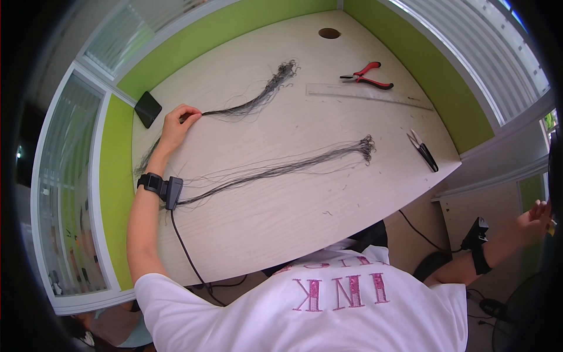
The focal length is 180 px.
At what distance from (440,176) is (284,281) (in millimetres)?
357

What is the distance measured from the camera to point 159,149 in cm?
29.3

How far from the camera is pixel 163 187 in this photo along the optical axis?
299mm

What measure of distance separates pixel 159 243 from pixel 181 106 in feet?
1.058

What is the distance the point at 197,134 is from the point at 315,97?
26.8 centimetres

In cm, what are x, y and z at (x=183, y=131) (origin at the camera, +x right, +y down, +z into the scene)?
(-23.0, -9.0, 33.8)

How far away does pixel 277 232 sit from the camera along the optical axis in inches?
11.83

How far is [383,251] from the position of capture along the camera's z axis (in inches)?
15.70

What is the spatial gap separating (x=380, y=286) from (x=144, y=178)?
0.435 m

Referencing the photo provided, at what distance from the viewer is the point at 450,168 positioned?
27.8 cm

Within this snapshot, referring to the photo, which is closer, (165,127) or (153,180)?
(153,180)

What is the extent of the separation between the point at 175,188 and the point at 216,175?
9.5 cm

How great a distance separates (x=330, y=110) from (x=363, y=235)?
1.105 feet

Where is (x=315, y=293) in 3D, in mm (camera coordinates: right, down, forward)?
(35, 165, 206)

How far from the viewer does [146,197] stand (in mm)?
256

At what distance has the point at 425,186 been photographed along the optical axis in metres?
0.281

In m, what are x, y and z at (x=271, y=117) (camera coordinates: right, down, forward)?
(-0.036, -0.110, 0.345)

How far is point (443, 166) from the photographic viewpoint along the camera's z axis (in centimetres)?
27.8

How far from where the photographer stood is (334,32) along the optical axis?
38.0 cm
